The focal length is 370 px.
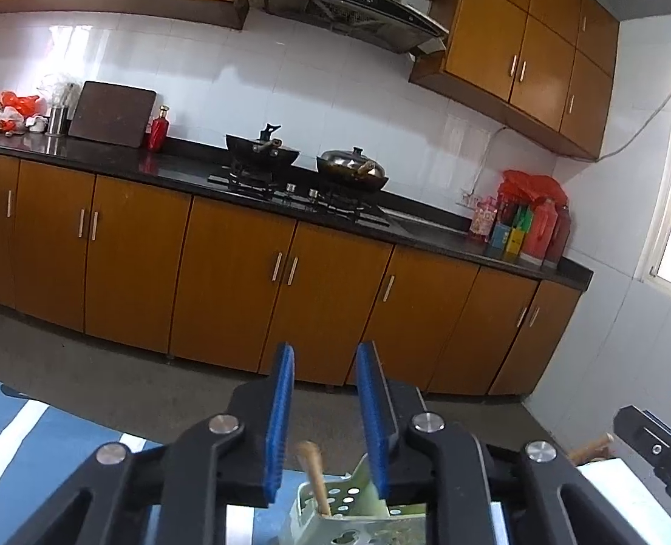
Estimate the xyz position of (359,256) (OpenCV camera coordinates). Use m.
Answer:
(0.090, -0.061, 1.413)

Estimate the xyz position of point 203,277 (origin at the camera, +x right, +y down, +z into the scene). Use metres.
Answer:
(-0.489, 0.021, 1.328)

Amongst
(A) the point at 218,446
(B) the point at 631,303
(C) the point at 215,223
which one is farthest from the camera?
(B) the point at 631,303

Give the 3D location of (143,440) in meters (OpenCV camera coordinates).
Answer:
(-0.223, 0.198, 0.363)

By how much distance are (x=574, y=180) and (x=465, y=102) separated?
84.5cm

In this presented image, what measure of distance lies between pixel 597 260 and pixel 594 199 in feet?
1.172

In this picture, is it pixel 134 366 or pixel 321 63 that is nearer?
pixel 134 366

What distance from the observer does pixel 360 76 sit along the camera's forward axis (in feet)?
5.617

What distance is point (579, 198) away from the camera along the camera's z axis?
1856 millimetres

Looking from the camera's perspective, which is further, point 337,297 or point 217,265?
point 337,297

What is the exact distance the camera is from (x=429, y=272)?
1.496 meters

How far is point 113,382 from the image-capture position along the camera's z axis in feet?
3.984

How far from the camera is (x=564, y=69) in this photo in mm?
1494

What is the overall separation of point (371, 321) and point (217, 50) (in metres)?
1.487

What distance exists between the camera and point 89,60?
54.97 inches

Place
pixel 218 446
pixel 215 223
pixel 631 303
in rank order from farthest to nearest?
pixel 631 303 → pixel 215 223 → pixel 218 446

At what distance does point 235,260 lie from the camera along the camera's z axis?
1.329 meters

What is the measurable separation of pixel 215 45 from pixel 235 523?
6.229 feet

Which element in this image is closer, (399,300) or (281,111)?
(399,300)

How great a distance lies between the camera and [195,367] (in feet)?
4.910

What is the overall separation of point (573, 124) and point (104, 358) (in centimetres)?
255.4

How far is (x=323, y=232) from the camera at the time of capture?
1355mm

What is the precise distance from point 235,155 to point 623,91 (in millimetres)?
2180
